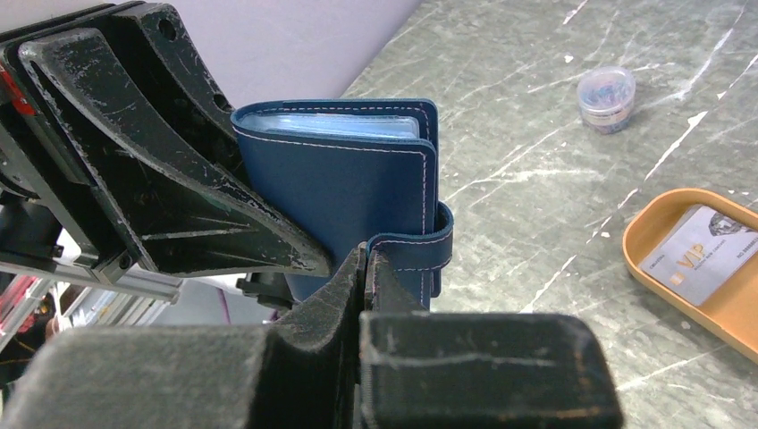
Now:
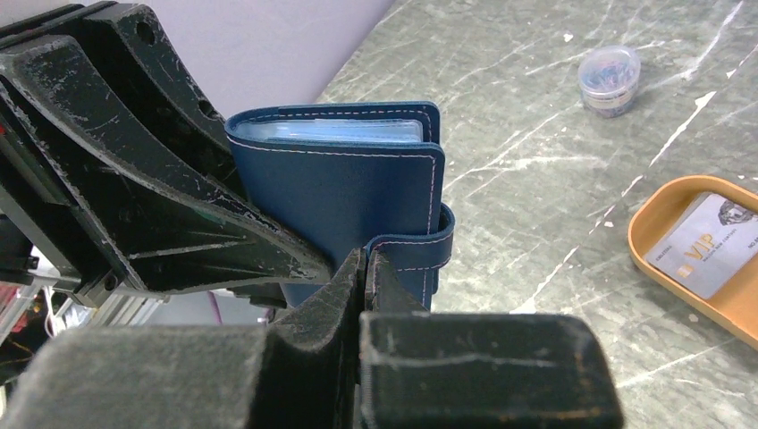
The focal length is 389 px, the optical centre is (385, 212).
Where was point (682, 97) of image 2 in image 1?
[676, 116]
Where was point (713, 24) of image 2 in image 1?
[705, 49]
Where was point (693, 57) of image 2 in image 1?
[686, 79]
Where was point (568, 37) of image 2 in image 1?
[568, 58]
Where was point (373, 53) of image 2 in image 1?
[383, 69]
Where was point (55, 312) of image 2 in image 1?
[63, 312]
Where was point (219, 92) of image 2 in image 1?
[235, 102]
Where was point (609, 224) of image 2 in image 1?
[605, 235]
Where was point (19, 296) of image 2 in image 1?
[28, 296]
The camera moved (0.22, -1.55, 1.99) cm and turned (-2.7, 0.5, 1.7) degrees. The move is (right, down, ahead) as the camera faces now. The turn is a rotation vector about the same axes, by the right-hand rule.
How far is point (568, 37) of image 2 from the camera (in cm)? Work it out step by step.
In image 1: (568, 58)
Lens distortion: small
Corrected for the turn = (568, 58) rotated by (2.7, -0.5, -1.7) degrees = (563, 32)
Shift in x = 563 - 568 = -5 px, too small to triangulate
Depth ~ 50.6 cm
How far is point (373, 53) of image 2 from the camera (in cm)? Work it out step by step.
In image 1: (383, 69)
Lens distortion: small
Corrected for the turn = (383, 69) rotated by (2.7, -0.5, -1.7) degrees = (375, 48)
Shift in y = 48 - 53 = -5 px, too small to triangulate
Depth ~ 67.6 cm
